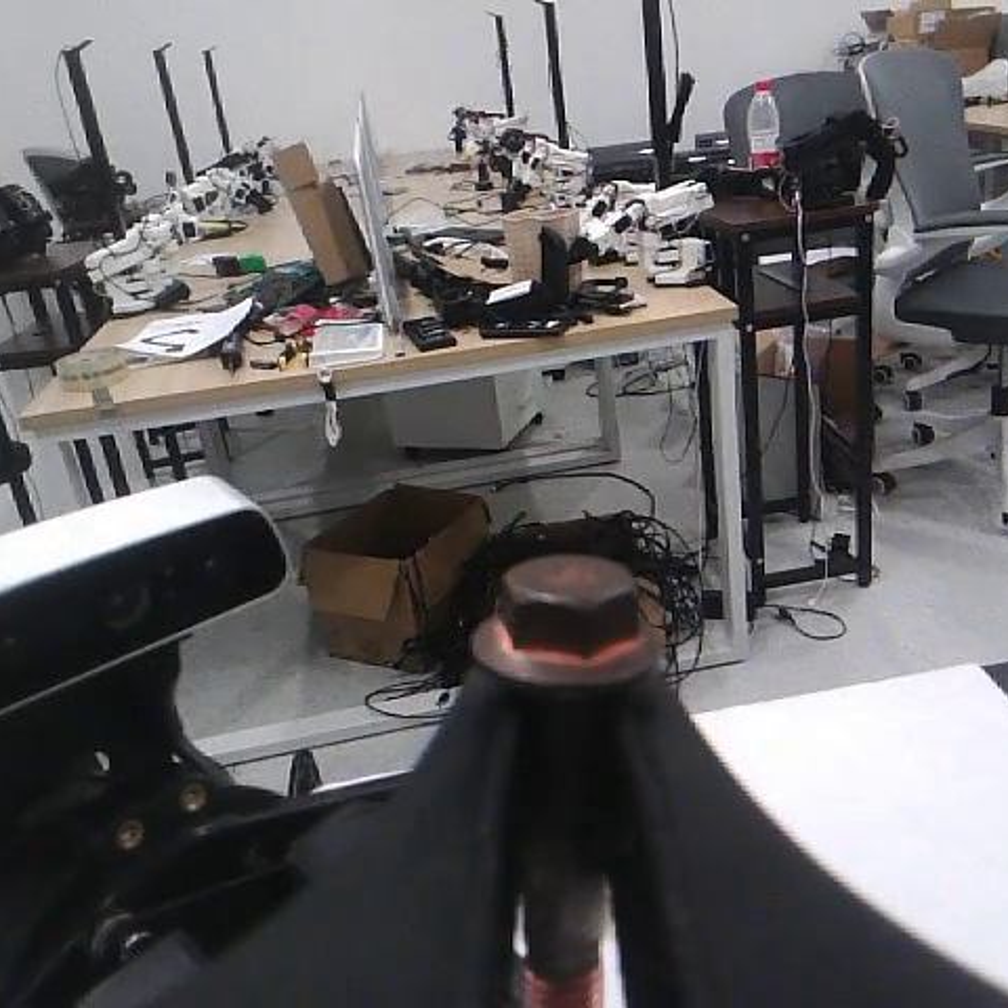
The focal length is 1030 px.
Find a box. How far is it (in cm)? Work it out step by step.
Position in the image: (385, 568)
Edges: (323, 623), (489, 508)
Size in pixels = √((489 - 323)² + (623 - 508)²) = 202 px
True size ≈ 43.1 cm
Depth = focal length × true size / size in pixels = 1030 × 43.1 / 202 = 219.8 cm
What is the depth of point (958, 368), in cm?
291.5
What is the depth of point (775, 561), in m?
2.36
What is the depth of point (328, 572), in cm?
215.4
